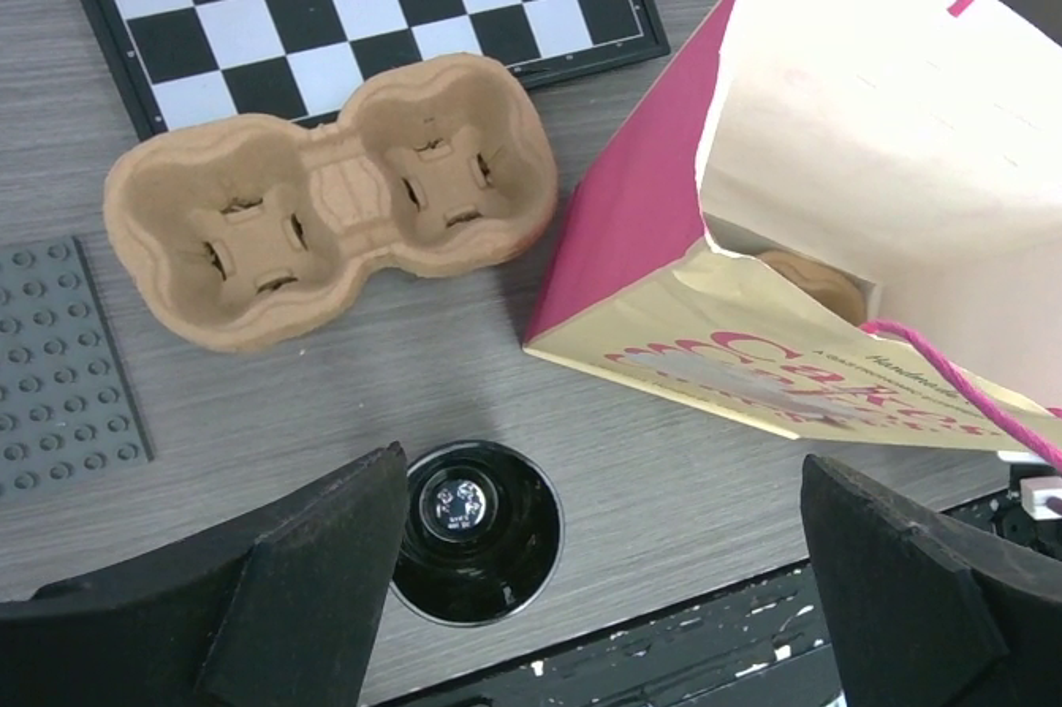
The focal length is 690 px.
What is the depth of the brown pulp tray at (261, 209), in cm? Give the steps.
True size ≈ 21.1 cm
Opposite edges: (129, 268), (542, 131)
Size in pixels = √((542 − 129)² + (268 − 131)²) = 435 px
Depth = focal length × true size ÷ size in pixels = 690 × 21.1 ÷ 435 = 33.5 cm
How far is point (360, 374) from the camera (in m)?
0.413
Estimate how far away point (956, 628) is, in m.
0.083
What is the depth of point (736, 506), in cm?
48.4
